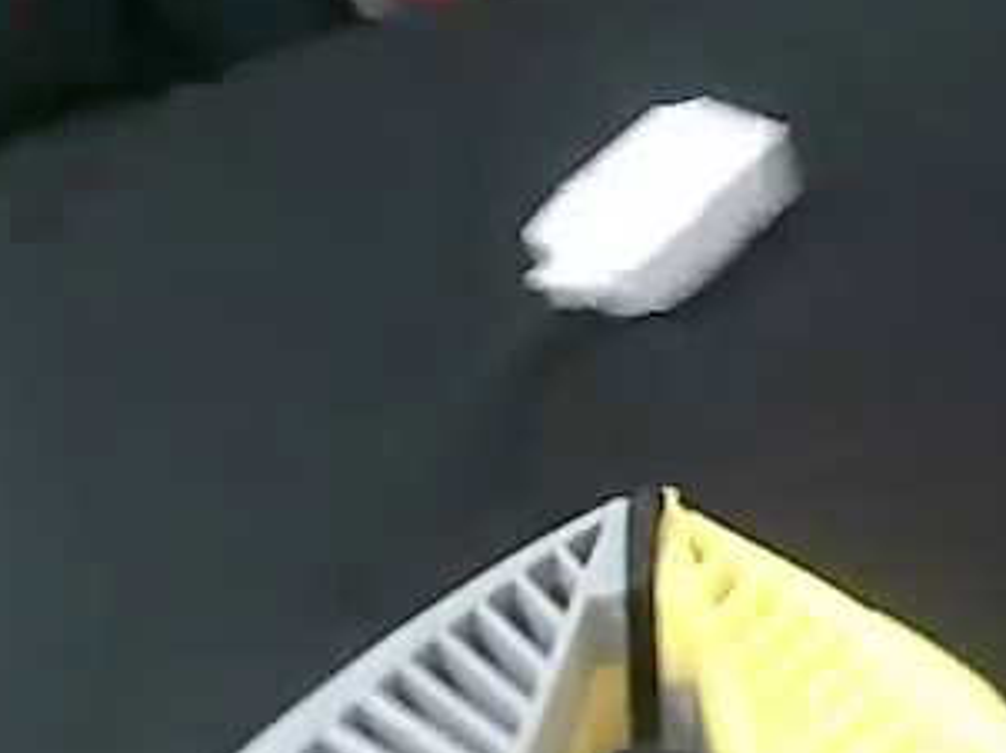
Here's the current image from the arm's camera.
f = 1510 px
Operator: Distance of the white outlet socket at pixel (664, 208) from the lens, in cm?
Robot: It's roughly 31.6 centimeters from the lens.
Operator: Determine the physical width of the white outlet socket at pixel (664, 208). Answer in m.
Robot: Maybe 0.061 meters.
